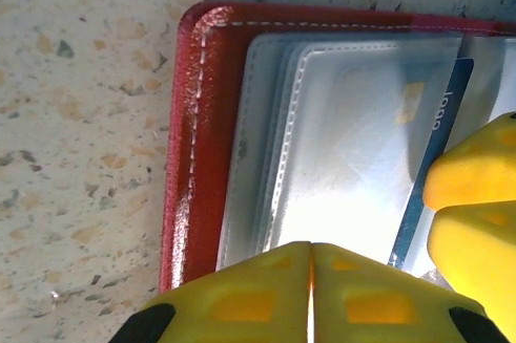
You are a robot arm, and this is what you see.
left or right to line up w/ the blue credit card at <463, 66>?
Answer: right
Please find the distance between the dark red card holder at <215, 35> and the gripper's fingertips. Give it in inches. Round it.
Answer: 2 in
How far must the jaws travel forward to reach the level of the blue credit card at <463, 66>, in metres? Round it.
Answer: 0.04 m
